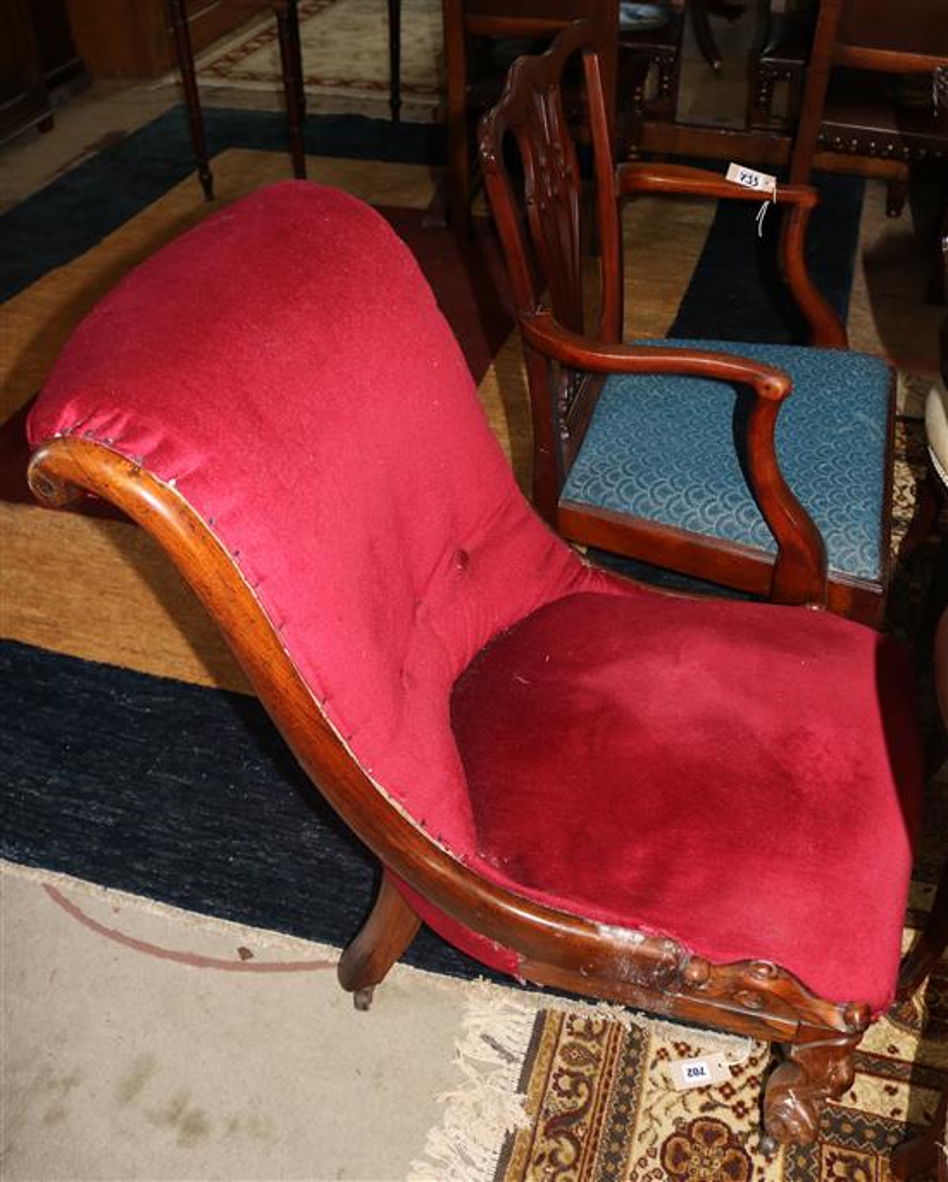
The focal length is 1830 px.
Along the viewing direction, how far away is the carved mahogany scroll arm located at (395, 829) (metres)? -> 1.75
Determine the physical width of the carved wooden foot located at (378, 945). [metres] -> 0.06
length the carved mahogany scroll arm located at (395, 829) please
[metres] -> 0.91
I want to know how far the carved wooden foot located at (378, 945) is from the camera. [metres] -> 2.19
Tell me the distance from the viewpoint to the blue patterned seat cushion located at (707, 454). [metres] -> 2.33
